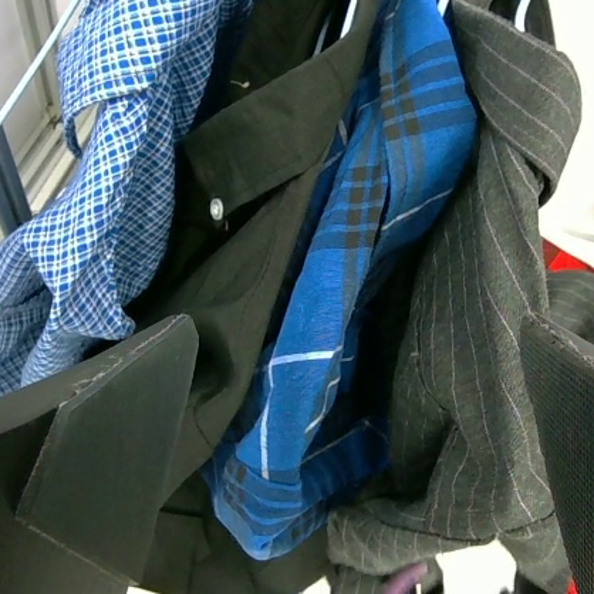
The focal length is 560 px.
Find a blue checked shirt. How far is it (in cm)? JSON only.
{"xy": [299, 451], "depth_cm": 23.0}
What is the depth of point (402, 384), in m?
0.247
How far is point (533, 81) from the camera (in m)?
0.213
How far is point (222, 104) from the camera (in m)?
0.363
